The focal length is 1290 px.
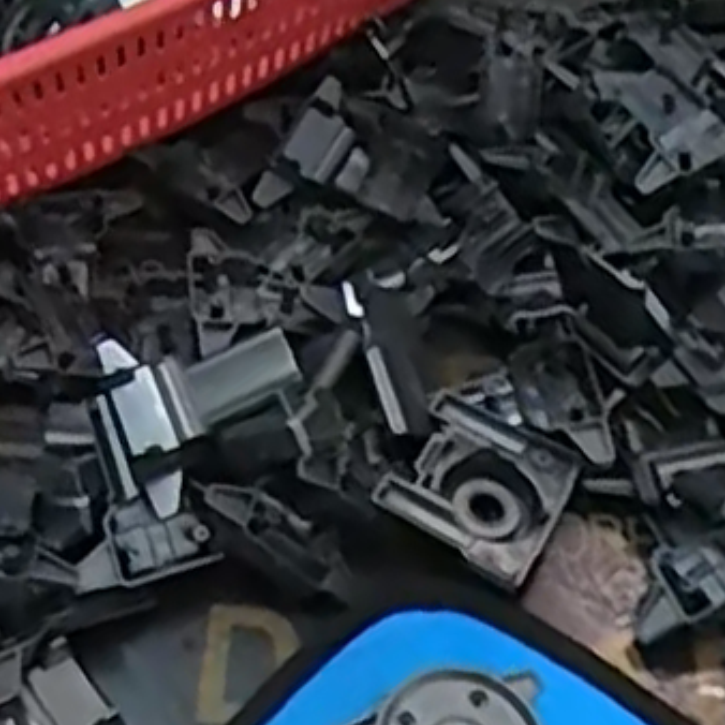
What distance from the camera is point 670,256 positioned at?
42.9 centimetres

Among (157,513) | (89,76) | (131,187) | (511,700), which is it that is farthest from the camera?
(131,187)

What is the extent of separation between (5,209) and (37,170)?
0.019m

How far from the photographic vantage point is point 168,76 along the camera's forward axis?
46.5 cm

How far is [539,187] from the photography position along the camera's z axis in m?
0.453

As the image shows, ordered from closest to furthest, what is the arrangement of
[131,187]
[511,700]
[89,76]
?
[511,700] < [89,76] < [131,187]

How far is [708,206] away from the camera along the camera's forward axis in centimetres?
45.9

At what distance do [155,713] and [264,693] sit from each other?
0.033 meters

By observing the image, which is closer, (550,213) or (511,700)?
(511,700)

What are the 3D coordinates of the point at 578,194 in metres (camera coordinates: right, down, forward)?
(0.074, -0.059, 0.455)

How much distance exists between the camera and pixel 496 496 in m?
0.411

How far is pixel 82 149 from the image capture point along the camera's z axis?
0.470 m

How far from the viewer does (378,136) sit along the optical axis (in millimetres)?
476

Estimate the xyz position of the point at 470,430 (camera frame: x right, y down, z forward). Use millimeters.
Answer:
(34, 21, 415)

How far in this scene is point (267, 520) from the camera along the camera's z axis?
1.252 ft

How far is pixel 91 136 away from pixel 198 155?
1.82 inches

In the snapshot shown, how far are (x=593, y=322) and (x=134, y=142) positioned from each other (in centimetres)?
18.4

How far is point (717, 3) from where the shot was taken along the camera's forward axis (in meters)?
0.536

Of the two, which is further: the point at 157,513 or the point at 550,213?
the point at 550,213

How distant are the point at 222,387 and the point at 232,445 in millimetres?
18

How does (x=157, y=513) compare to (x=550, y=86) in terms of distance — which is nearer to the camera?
(x=157, y=513)

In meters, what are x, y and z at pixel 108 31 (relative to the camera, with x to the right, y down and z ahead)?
(-0.085, -0.111, 0.420)

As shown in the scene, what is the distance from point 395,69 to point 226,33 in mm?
70
